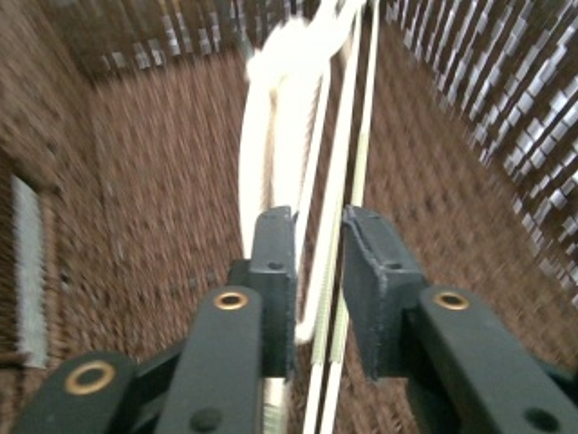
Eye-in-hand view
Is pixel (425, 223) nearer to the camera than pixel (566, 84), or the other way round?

Pixel (566, 84)

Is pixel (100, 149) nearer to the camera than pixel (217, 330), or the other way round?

Pixel (217, 330)

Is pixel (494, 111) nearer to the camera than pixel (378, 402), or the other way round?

Pixel (378, 402)

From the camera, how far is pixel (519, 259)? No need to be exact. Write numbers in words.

Two hundred thirty-nine millimetres

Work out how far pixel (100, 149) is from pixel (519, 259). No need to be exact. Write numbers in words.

Two hundred eighty-six millimetres

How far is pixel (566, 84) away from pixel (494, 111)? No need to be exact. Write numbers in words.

Fifty-four millimetres

